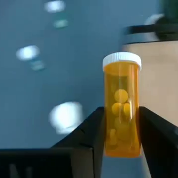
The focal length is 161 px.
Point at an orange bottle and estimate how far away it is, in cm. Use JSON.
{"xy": [122, 116], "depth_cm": 9.5}
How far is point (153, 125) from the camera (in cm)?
7.9
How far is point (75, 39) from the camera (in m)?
0.394
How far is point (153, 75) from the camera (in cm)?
20.9
